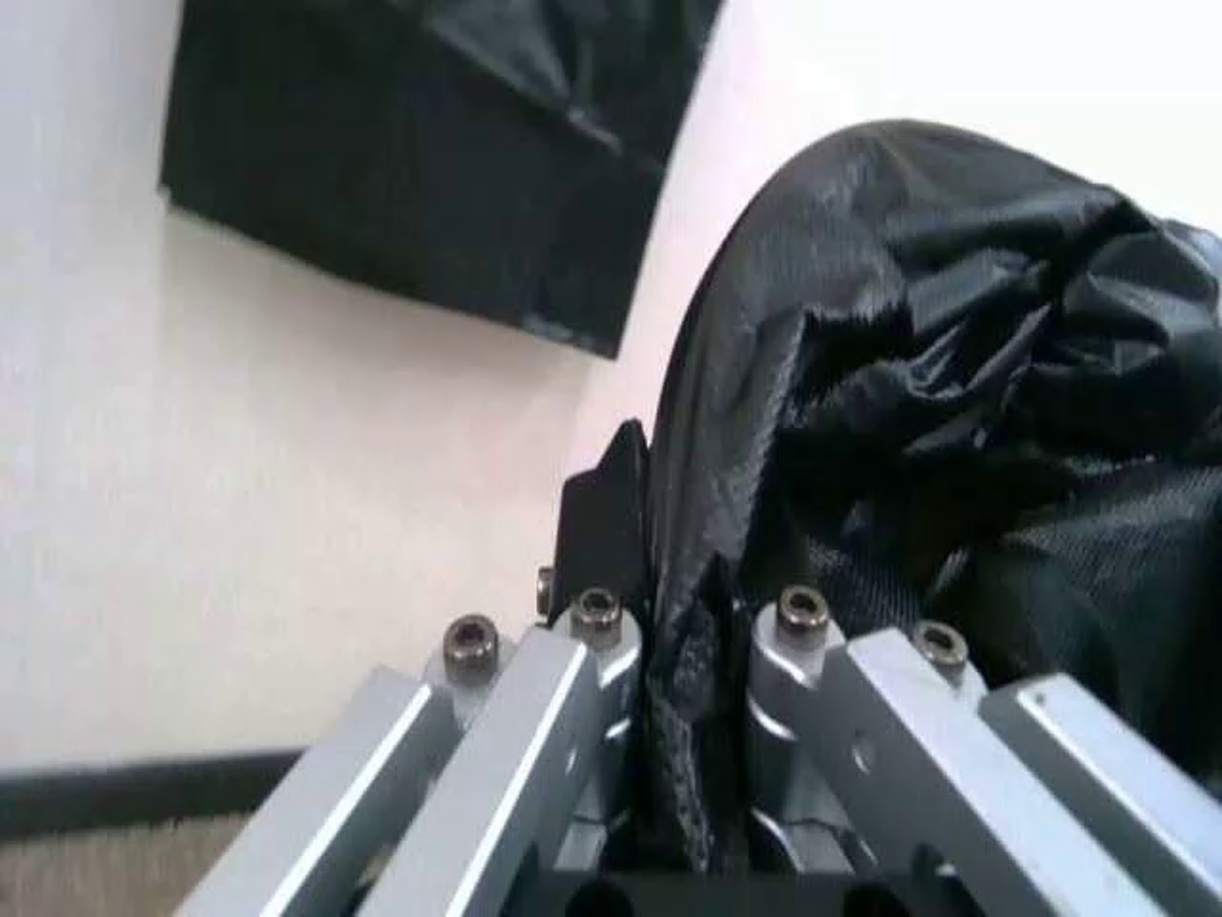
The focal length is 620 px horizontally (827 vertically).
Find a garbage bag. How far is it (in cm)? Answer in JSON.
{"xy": [461, 153], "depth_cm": 37.3}
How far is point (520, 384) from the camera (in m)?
0.510
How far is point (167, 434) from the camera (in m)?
0.401
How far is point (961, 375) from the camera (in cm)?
12.8
